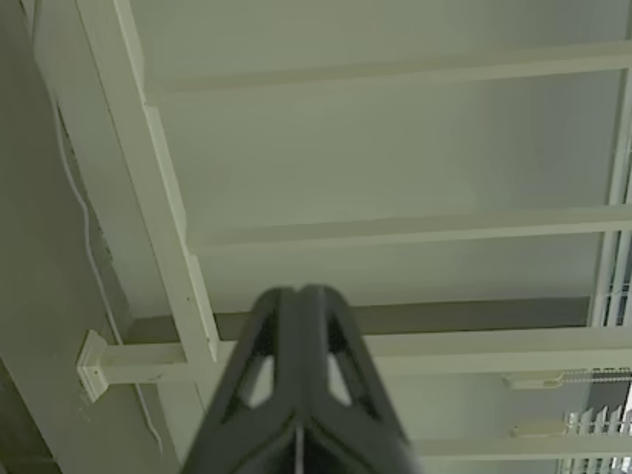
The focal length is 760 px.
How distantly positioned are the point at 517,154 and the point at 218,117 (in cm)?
42.6

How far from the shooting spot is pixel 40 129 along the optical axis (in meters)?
0.919

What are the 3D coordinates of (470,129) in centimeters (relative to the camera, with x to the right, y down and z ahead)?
(21.3, -15.0, 106.3)

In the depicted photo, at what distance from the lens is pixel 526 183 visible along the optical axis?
3.645 ft

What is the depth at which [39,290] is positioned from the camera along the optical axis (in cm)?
87.3

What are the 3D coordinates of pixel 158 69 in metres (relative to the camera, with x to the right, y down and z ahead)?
(-0.212, -0.225, 1.001)

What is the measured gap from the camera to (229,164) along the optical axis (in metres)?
1.096

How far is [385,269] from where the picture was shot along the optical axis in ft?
3.882

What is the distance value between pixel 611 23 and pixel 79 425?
85.4cm

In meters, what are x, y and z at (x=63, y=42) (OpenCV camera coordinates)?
(-0.322, -0.249, 0.942)

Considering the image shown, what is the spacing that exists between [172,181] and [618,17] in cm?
59.2

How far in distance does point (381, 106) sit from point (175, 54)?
28.6 cm

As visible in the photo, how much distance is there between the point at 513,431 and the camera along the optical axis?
1173 mm

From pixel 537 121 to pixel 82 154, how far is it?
2.062 feet

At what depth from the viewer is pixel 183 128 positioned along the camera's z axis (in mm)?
1048

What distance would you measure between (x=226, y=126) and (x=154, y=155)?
0.299 m

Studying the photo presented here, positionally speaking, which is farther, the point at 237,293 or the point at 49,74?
the point at 237,293

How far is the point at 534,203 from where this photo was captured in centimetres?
112.9

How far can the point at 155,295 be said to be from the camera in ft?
3.722
